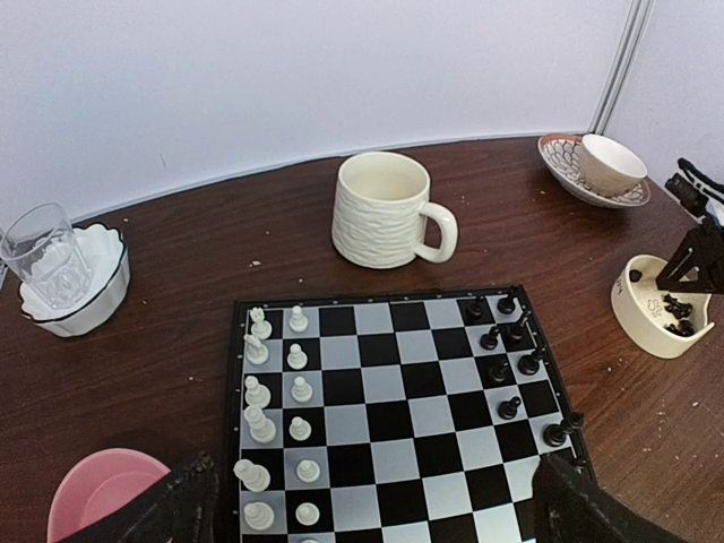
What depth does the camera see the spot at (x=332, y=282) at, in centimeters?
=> 38.0
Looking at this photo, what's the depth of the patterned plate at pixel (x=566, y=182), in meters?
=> 0.494
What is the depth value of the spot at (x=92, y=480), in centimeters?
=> 20.9
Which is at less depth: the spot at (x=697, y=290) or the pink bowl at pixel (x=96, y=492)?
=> pink bowl at pixel (x=96, y=492)
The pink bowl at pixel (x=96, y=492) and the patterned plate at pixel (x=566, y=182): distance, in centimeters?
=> 65.0
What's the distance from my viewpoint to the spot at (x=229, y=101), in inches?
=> 17.4
